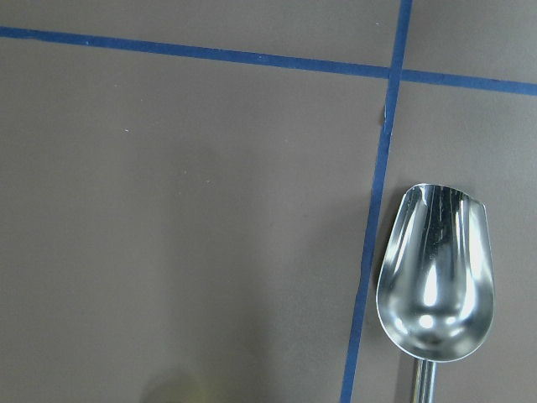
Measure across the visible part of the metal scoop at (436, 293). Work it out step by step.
Actual span: about 9.7 cm
Edges: (377, 293), (493, 293)
Span in the image = 493 - 377 = 116 px
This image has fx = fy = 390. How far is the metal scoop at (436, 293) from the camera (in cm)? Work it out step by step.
Distance = focal length * actual span / span in the image = 390 * 9.7 / 116 = 32.6 cm
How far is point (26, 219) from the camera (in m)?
0.381
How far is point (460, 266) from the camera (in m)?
0.335
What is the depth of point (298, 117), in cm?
35.6
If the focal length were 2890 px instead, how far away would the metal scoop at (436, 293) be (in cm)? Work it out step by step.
Distance = focal length * actual span / span in the image = 2890 * 9.7 / 116 = 241.7 cm
